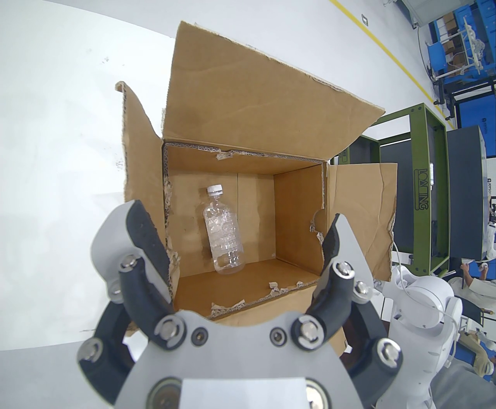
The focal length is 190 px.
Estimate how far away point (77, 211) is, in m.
0.299
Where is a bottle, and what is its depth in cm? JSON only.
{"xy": [221, 220], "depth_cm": 37.0}
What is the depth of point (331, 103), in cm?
22.1
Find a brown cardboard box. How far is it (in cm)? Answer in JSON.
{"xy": [248, 122], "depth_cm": 22.4}
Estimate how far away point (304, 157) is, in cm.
33.6
